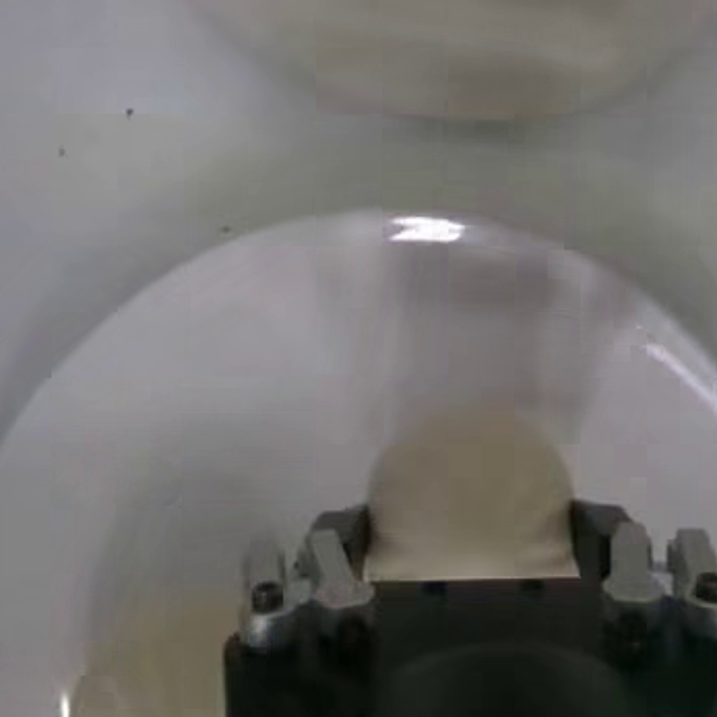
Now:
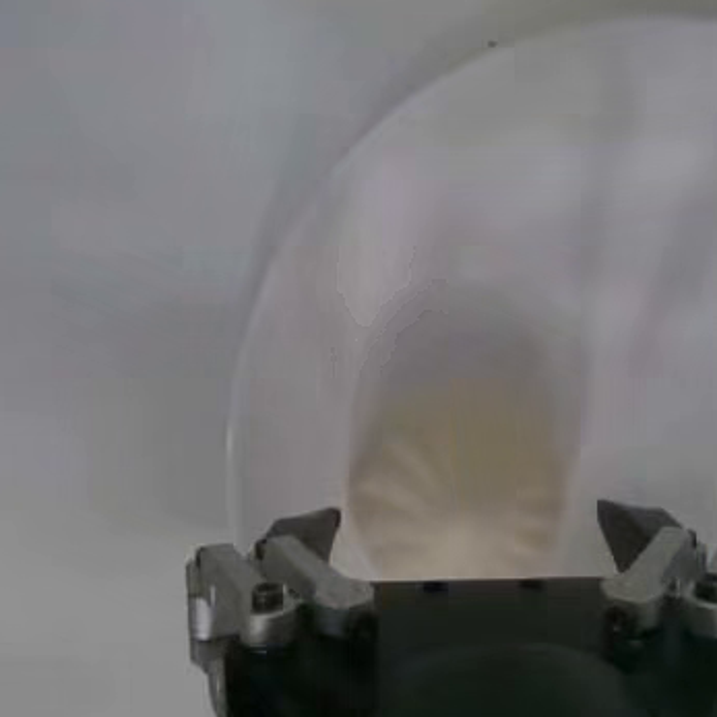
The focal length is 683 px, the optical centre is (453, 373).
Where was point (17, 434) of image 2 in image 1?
out of view
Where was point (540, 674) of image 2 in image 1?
on the gripper
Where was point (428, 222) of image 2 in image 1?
[159, 422]
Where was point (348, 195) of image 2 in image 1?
[63, 407]
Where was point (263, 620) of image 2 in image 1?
on the gripper
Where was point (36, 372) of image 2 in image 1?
out of view
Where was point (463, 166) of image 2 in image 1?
[190, 363]
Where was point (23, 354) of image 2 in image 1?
out of view
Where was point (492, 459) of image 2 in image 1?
hidden
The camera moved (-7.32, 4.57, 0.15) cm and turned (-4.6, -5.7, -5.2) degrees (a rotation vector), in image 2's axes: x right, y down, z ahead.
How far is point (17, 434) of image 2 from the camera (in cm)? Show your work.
Match in image 1: out of view, so can't triangulate
Depth by eye ≈ 26.3 cm
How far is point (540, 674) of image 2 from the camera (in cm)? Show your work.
Match in image 1: it moves with the camera, so can't triangulate
Depth by eye ≈ 13.0 cm
